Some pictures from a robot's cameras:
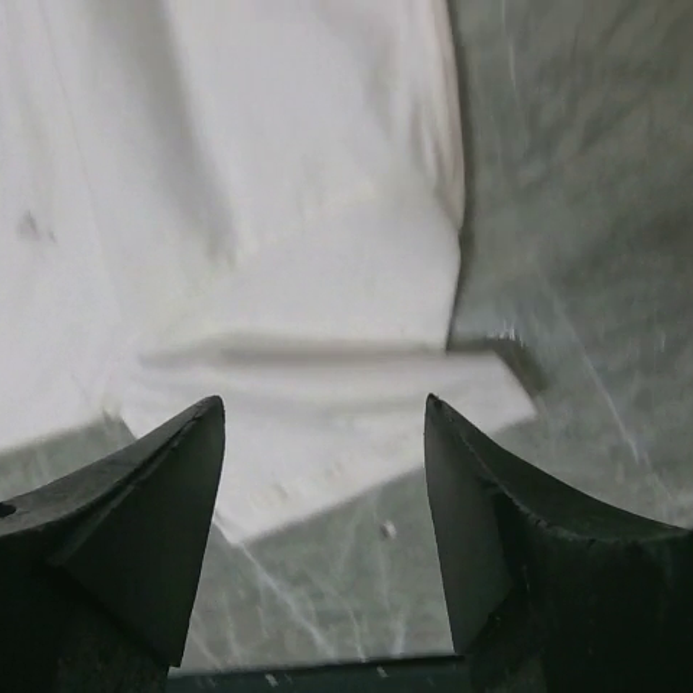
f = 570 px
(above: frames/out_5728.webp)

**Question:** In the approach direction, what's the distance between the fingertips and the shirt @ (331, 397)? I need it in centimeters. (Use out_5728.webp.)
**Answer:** 6.5 cm.

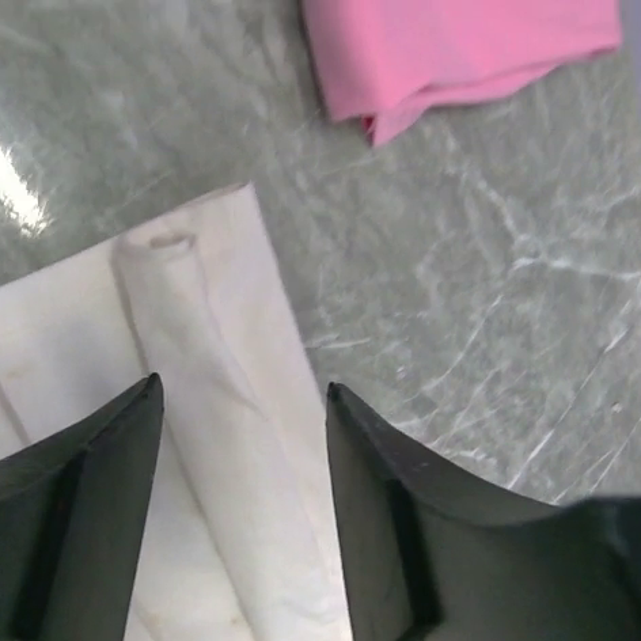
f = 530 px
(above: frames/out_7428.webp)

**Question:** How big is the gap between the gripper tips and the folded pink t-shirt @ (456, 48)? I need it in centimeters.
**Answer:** 19.5 cm.

